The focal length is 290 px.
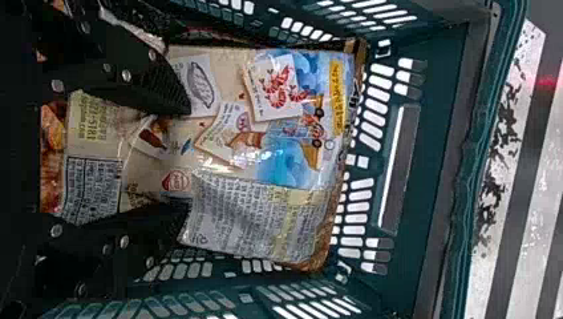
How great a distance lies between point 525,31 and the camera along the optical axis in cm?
186.0

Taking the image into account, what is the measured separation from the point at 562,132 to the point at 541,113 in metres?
0.417

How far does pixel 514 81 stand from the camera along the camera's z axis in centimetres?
187.7

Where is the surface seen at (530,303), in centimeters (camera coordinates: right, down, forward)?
(210.7, 123.4, 242.2)

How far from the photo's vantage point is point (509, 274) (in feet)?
7.168

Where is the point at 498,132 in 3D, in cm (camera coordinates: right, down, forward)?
(141.8, -16.9, 186.4)

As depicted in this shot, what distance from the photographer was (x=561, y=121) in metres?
2.272

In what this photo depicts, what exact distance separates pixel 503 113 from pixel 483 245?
0.897 m

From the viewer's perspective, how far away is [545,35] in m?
1.986

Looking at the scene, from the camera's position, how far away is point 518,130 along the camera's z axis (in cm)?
198.1

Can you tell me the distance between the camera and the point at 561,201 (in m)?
2.464

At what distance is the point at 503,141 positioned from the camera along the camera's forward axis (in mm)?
1906

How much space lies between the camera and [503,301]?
2191mm

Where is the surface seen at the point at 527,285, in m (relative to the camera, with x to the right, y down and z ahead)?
(2.031, 1.049, 2.357)
